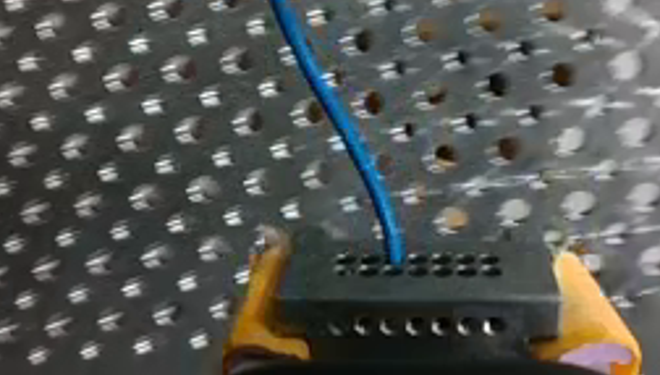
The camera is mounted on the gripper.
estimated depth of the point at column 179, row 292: 27.1 cm.
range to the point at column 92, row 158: 27.2 cm.
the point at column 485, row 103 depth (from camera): 23.9 cm.
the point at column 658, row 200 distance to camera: 23.1 cm.
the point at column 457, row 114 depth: 24.2 cm.
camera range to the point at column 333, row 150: 25.2 cm.
